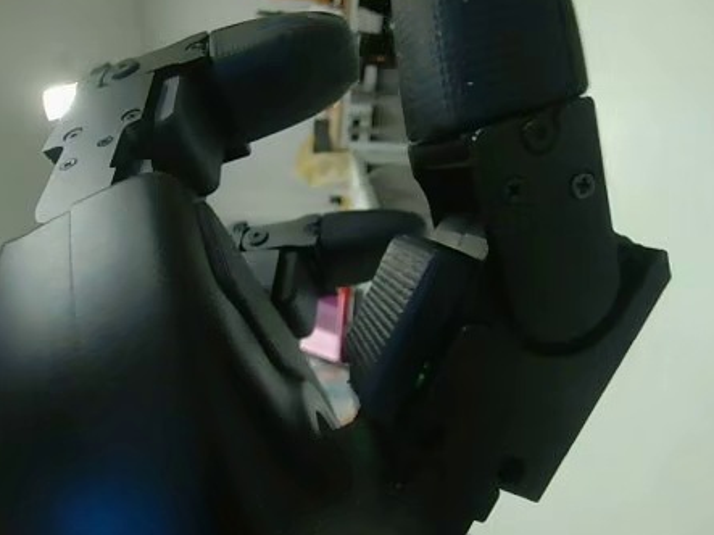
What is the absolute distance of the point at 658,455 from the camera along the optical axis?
303 mm

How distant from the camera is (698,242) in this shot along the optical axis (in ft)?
0.923

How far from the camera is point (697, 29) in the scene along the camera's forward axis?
11.36 inches

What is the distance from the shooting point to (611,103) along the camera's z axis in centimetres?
36.1

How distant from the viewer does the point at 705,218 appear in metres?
0.279

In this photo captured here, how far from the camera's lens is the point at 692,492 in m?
0.278
